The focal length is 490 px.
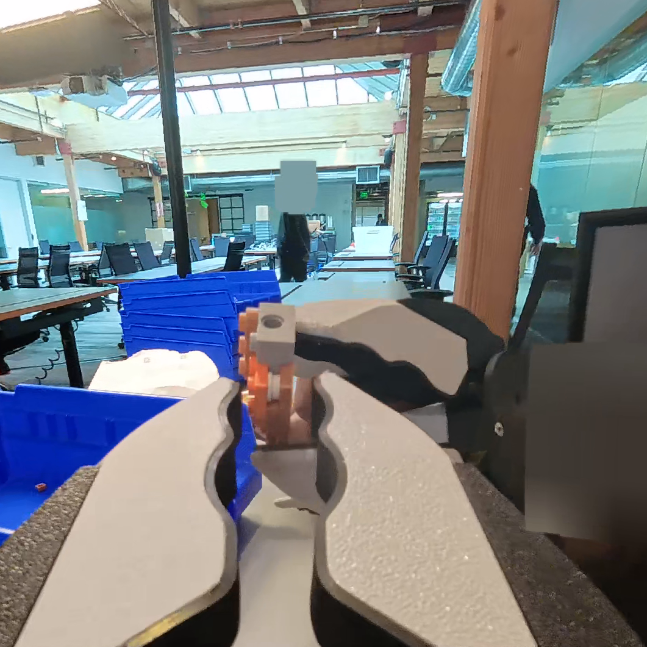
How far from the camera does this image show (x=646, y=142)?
3.652m

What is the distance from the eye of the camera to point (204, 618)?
60 millimetres

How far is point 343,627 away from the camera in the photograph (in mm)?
63

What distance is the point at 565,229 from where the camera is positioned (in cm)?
472.0

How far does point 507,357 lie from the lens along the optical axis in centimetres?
21.2

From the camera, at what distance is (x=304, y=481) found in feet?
0.429

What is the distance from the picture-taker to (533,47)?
1.678 meters

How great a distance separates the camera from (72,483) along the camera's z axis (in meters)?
0.082

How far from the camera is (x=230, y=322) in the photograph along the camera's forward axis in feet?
3.223
